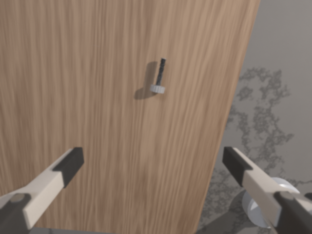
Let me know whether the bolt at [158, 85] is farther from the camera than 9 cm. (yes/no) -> Yes.
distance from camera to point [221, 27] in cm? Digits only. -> 20.3
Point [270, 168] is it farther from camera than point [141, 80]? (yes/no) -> Yes.
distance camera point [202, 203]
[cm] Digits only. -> 28.2
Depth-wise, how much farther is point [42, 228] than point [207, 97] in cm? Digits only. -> 6.3
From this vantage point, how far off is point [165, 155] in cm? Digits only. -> 25.3
